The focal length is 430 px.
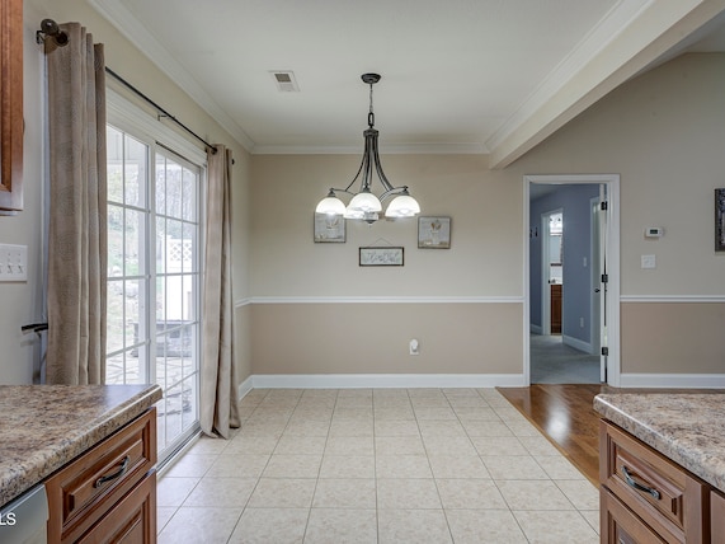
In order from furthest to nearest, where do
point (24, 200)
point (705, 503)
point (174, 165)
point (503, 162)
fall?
1. point (503, 162)
2. point (174, 165)
3. point (24, 200)
4. point (705, 503)

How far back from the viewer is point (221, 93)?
10.3 feet

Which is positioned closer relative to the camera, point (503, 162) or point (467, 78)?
point (467, 78)

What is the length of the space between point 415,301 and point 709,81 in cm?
356

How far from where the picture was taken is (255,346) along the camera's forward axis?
4514mm

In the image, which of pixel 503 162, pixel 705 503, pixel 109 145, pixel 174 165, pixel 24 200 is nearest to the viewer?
pixel 705 503

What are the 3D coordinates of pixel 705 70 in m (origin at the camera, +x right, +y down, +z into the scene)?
(3.33, -1.96, 4.27)

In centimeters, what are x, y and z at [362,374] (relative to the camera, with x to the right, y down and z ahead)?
(0, 107, 452)

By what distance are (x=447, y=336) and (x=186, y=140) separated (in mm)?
3058

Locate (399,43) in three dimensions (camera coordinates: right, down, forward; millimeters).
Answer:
(207, -1283, 2447)

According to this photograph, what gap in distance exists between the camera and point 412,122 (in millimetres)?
3806

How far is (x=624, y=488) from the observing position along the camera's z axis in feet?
3.55

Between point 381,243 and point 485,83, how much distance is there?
1.91 m

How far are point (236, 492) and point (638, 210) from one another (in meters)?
4.38

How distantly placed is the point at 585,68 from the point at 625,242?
8.03 feet

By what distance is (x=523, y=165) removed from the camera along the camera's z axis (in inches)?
176

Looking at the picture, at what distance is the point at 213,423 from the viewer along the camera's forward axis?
320 cm

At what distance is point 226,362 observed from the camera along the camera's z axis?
3259mm

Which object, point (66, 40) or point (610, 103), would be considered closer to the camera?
point (66, 40)

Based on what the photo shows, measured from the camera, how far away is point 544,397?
4.16 m

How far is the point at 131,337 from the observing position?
7.56 feet

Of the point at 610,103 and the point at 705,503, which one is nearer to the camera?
the point at 705,503

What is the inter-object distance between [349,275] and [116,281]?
261 centimetres
